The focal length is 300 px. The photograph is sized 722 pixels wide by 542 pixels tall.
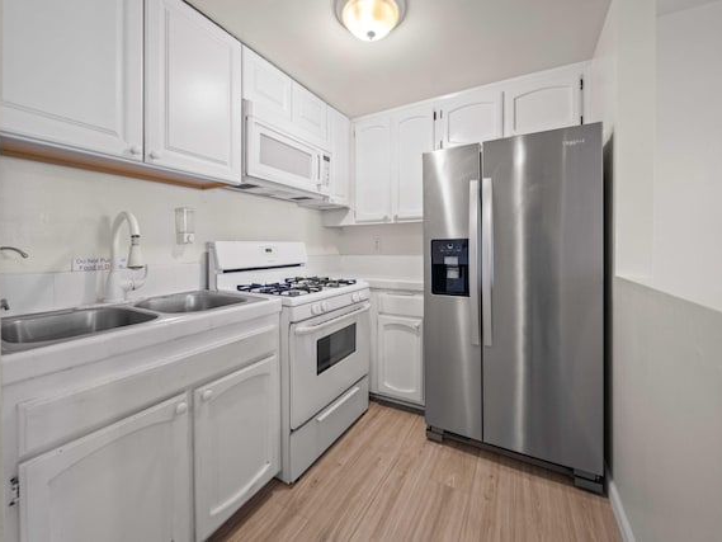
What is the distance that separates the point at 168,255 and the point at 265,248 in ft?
2.01

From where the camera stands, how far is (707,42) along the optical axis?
1436mm

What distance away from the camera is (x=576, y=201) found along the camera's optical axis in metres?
1.48

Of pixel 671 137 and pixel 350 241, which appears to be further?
pixel 350 241

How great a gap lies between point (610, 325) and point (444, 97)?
6.14ft

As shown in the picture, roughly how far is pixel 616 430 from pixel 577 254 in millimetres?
848

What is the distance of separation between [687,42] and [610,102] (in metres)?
0.54

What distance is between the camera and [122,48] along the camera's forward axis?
1.22m

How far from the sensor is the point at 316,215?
279 cm

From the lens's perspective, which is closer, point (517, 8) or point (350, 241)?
point (517, 8)

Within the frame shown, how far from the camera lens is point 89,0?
3.69 ft

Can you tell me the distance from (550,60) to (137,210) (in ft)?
8.18

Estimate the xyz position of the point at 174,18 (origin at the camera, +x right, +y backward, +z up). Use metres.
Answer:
(-0.83, -1.38, 1.13)

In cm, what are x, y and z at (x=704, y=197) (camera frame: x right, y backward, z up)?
(169, -143, 36)

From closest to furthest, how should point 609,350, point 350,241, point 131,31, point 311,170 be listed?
1. point 131,31
2. point 609,350
3. point 311,170
4. point 350,241

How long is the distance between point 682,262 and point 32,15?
2839mm

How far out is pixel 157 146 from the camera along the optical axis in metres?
1.33

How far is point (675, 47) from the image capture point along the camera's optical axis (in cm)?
150

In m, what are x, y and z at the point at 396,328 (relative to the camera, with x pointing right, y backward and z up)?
(0.28, -2.30, -0.44)

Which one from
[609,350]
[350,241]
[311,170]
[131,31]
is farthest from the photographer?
[350,241]

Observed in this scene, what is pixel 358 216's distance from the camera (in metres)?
2.66

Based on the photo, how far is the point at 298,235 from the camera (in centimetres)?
260

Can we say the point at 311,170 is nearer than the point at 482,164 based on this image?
No
